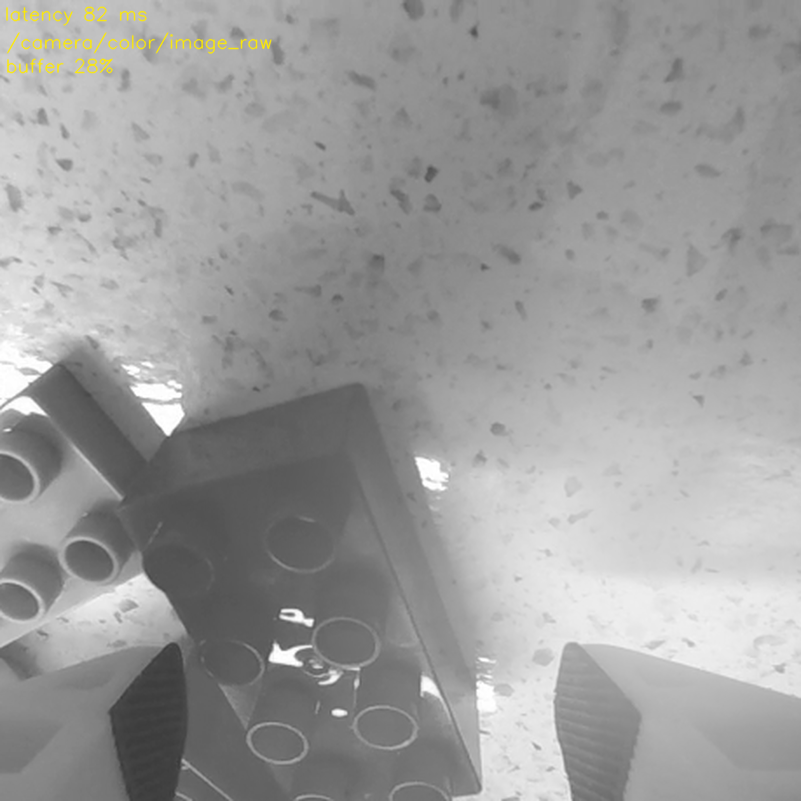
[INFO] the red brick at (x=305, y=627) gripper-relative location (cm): left by 0.9, up by 0.8 and forward by 0.1
